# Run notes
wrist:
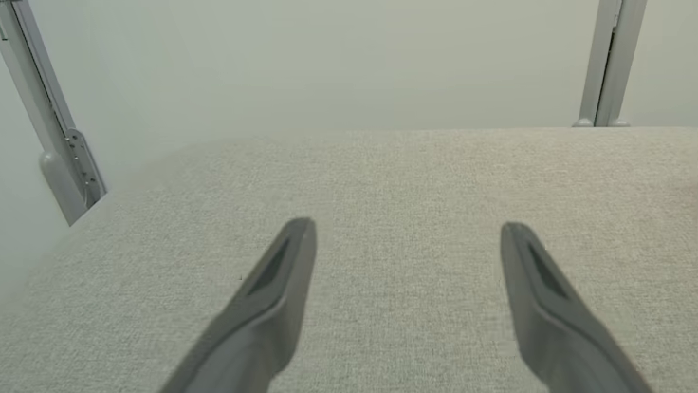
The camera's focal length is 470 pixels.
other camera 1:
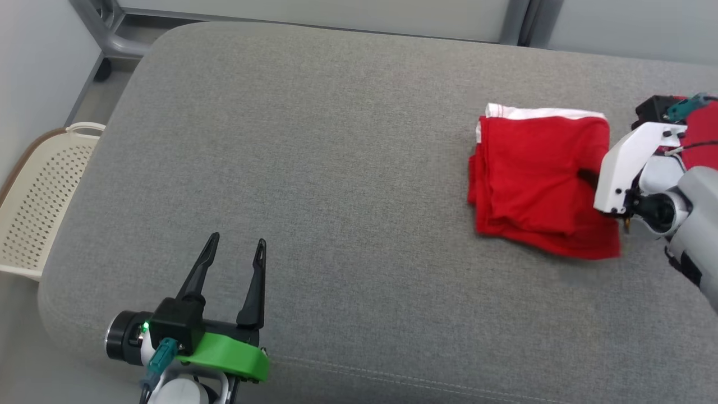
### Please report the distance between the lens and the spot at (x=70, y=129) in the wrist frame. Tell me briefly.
Depth: 90.9 cm.

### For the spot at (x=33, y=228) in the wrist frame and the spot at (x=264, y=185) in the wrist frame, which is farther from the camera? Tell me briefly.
I think the spot at (x=33, y=228) in the wrist frame.

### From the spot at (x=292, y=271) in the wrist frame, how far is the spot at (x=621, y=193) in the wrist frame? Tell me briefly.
Estimated: 33.9 cm.

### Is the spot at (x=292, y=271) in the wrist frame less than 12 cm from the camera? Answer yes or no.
Yes

